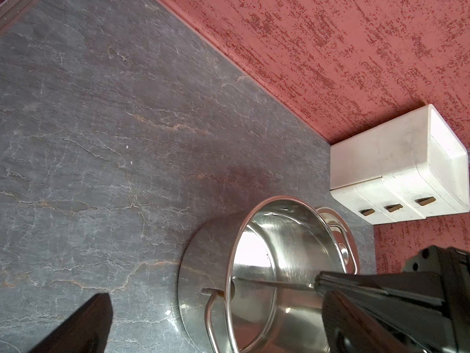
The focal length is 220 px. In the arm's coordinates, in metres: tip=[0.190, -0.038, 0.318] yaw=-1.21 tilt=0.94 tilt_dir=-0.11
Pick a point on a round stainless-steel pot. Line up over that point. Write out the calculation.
Round stainless-steel pot: at (255, 258)
Going straight down, the gripper lands at: (111, 271)
Error right in the image ≈ 0.296 m
Error up in the image ≈ 0.019 m
Image right, in the arm's axes = (cos(yaw), sin(yaw)) = (cos(-1.21), sin(-1.21)) = (0.353, -0.936)
Image up, in the arm's axes = (-sin(yaw), cos(yaw)) = (0.936, 0.353)
Move = error right × image right + error up × image up = 0.296 × (0.353, -0.936) + 0.019 × (0.936, 0.353) = (0.122, -0.270) m
New position = tip + move = (0.190, -0.038) + (0.122, -0.270) = (0.312, -0.308) m
Length of the move = √(0.122² + (-0.270)²) = 0.296 m
Already lined up (within 0.02 m)? 0.296 ≥ 0.02, so no
